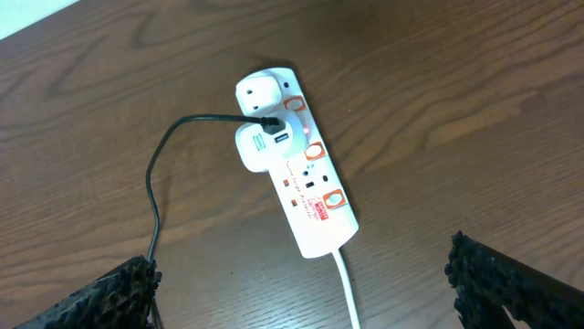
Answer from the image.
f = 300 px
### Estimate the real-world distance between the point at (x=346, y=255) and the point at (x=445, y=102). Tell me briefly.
The Euclidean distance from the point at (x=346, y=255) to the point at (x=445, y=102) measures 19.8 centimeters.

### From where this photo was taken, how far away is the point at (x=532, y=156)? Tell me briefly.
The point at (x=532, y=156) lies at roughly 30.2 centimeters from the camera.

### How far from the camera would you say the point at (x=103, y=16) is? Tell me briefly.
The point at (x=103, y=16) has a depth from the camera of 39.4 centimeters.

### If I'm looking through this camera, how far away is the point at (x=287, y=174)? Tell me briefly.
From the viewpoint of this photo, the point at (x=287, y=174) is 31.2 centimeters away.

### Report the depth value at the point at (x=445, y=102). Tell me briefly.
The estimated depth of the point at (x=445, y=102) from the camera is 32.0 centimeters.

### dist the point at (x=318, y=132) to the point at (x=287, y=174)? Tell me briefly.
The straight-line distance between the point at (x=318, y=132) and the point at (x=287, y=174) is 5.5 centimeters.

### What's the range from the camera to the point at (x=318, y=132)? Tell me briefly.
From the lens, the point at (x=318, y=132) is about 31.9 centimeters away.

